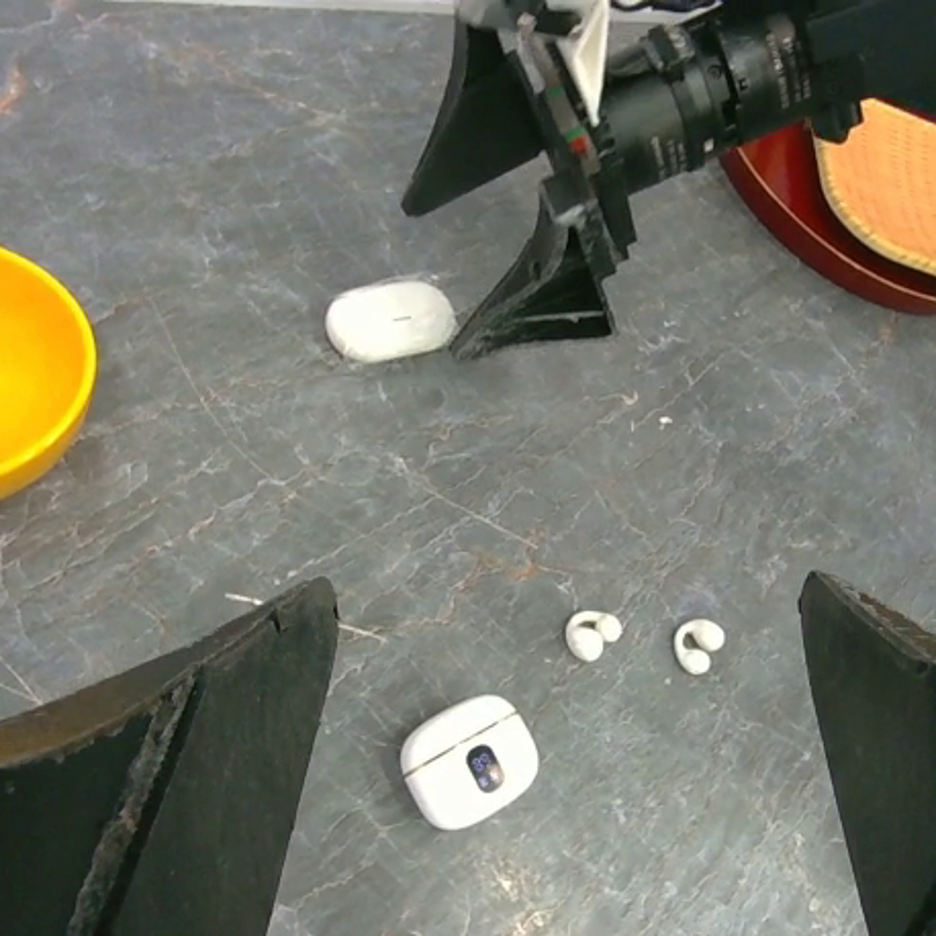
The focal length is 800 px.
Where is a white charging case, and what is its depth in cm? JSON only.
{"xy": [473, 757], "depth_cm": 32.0}
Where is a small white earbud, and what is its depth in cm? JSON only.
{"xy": [591, 628], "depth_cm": 38.0}
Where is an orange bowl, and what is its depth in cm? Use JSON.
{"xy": [5, 358], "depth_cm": 32.0}
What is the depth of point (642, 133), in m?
0.329
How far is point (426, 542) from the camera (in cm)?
38.0
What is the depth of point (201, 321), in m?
0.388
